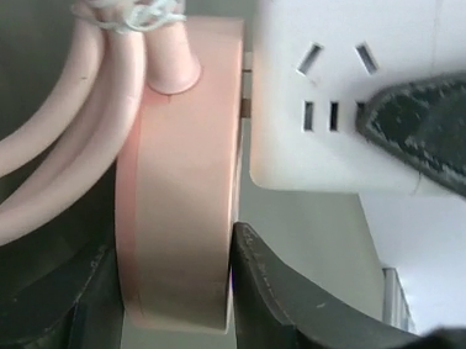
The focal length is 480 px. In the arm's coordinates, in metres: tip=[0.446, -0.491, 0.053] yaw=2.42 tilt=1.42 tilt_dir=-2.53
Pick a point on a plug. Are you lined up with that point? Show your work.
Plug: pixel (342, 37)
Going straight down, the gripper lands at: (177, 232)
Error right in the image ≈ -0.021 m (as if seen from straight overhead; perspective puts the point's pixel right of the landing spot)
Error up in the image ≈ 0.032 m
Image right, in the arm's axes = (cos(yaw), sin(yaw)) = (cos(2.42), sin(2.42)) = (-0.751, 0.661)
Image up, in the arm's axes = (-sin(yaw), cos(yaw)) = (-0.661, -0.751)
Move = error right · image right + error up · image up = -0.021 · (-0.751, 0.661) + 0.032 · (-0.661, -0.751) = (-0.005, -0.038) m
New position = tip + move = (0.446, -0.491) + (-0.005, -0.038) = (0.441, -0.529) m
Distance to move = √((-0.005)² + (-0.038)²) = 0.038 m
Lined up (within 0.02 m)? 0.038 ≥ 0.02, so no
